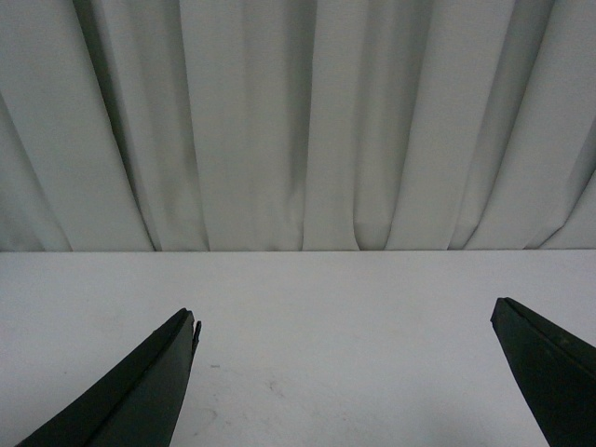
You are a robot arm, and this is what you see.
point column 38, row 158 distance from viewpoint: 46.1 centimeters
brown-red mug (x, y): Can't see any brown-red mug
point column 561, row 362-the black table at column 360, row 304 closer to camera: Not in view
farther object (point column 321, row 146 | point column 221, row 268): Point column 221, row 268
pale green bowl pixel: Can't see any pale green bowl
